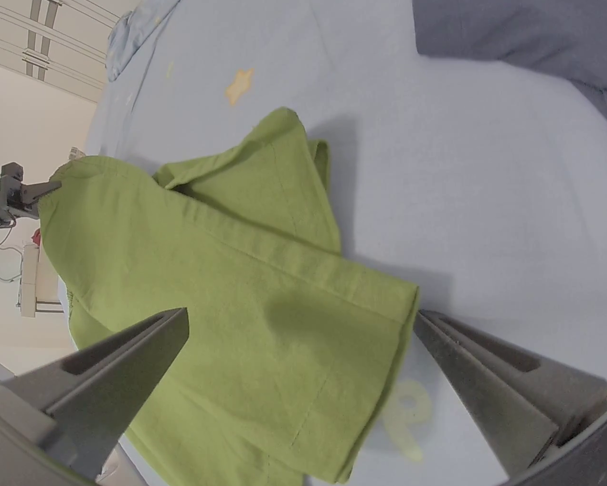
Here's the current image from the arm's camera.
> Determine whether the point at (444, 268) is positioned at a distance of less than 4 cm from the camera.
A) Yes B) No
B)
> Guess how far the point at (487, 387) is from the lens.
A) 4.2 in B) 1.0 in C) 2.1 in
C)
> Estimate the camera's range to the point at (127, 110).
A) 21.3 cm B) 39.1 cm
B)
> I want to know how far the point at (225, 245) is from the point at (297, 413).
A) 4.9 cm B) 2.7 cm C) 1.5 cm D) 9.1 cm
D)
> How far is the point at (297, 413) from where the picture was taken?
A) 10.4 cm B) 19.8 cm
A)
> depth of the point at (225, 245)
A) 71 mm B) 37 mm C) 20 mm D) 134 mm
D)
